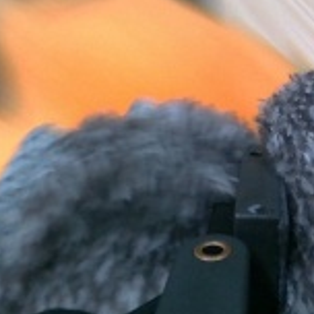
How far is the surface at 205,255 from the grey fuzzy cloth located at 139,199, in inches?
1.1 in
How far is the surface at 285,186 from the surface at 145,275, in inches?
1.3 in
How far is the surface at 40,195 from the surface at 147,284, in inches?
1.1 in
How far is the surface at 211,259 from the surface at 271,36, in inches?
9.0 in
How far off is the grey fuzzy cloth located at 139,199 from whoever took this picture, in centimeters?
9.4 cm
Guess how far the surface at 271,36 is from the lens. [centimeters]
26.8 cm
